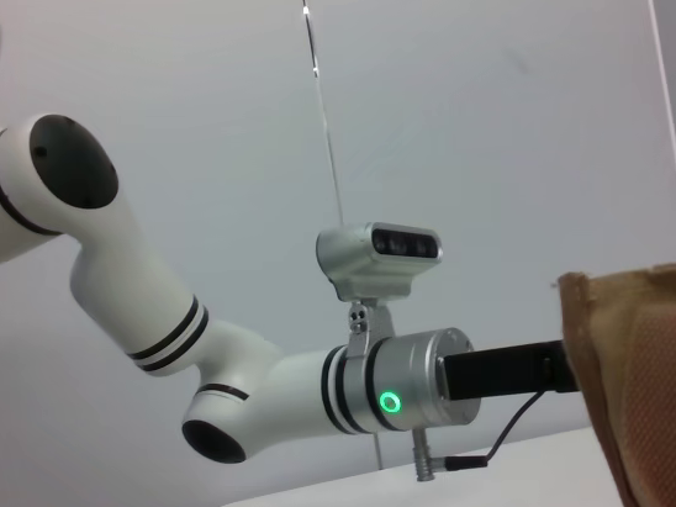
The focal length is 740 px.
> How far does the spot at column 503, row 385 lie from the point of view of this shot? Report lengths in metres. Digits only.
0.469
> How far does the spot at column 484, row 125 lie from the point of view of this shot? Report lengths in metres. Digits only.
0.874
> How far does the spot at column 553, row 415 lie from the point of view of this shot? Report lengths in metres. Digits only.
0.868
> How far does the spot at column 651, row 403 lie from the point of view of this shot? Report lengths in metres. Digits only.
0.258
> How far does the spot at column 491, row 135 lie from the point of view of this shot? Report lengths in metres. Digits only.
0.875
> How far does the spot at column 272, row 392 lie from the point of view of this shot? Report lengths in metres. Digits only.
0.573
